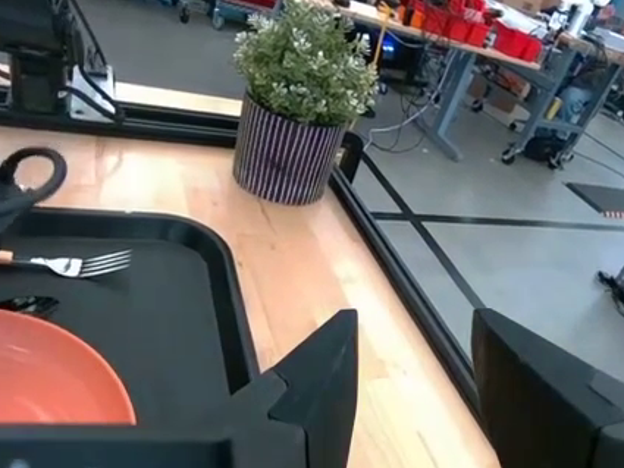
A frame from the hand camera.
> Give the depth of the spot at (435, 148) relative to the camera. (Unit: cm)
328.7 centimeters.
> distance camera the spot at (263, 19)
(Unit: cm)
53.4 centimeters.
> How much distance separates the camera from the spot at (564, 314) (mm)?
2044 millimeters.
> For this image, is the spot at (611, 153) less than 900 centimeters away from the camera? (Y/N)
Y.
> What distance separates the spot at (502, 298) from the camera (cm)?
202.8 centimeters.
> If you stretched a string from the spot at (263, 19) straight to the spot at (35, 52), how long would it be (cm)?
25.6 centimeters.
